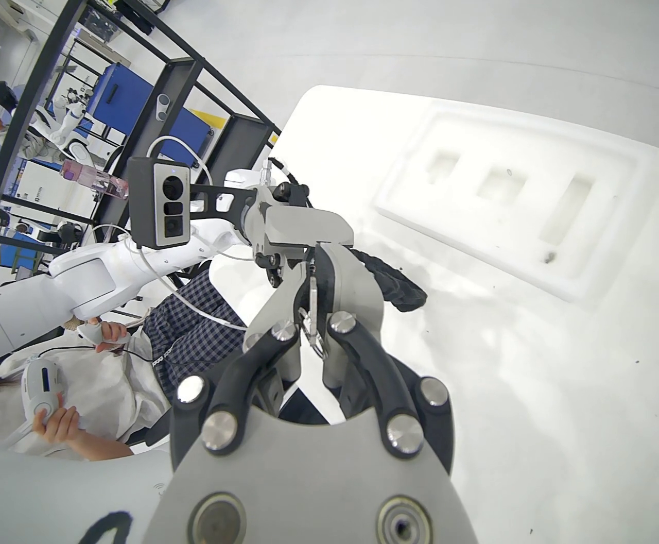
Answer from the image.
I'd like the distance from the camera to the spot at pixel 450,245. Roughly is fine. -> About 38 cm.
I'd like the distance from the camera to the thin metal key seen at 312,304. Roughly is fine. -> About 11 cm.
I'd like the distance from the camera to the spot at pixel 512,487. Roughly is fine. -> About 28 cm.
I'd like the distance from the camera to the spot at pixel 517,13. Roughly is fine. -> About 100 cm.
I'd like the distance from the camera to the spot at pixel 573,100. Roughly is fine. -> About 82 cm.
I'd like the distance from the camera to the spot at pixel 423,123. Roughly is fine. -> About 42 cm.
